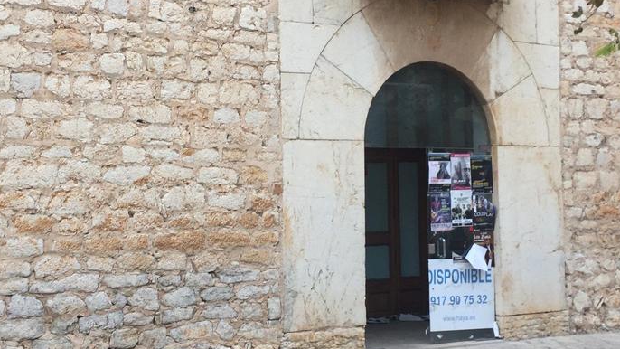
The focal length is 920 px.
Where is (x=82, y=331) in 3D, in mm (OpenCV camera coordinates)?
(-1676, 1153, 6837)

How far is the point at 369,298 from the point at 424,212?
1.12 metres

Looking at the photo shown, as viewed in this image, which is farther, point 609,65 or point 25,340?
point 609,65

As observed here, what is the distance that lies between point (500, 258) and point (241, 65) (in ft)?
10.2

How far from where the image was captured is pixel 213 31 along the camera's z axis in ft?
24.3

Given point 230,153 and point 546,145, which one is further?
point 546,145

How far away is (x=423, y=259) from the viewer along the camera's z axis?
10.0 meters

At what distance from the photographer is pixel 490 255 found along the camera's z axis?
28.6 feet

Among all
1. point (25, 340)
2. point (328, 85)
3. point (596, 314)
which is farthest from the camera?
point (596, 314)

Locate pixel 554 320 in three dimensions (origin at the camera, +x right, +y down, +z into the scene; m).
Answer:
(2.36, 1.40, 8.97)

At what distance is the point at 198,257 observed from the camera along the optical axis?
7286 mm

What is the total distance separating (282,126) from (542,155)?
2.84 m

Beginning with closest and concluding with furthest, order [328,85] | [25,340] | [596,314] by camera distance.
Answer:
[25,340] → [328,85] → [596,314]

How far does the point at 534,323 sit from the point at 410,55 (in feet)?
9.27

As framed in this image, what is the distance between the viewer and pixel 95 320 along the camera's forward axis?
6885 millimetres

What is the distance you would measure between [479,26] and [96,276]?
4247 mm

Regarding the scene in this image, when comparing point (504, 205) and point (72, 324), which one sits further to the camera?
point (504, 205)

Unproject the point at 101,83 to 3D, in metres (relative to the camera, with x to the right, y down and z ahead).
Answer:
(-1.58, -0.69, 6.95)

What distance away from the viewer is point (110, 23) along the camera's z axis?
701 centimetres

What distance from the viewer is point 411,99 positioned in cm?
847

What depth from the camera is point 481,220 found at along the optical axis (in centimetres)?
873

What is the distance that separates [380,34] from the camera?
815 centimetres

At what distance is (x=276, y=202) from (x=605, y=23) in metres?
4.22
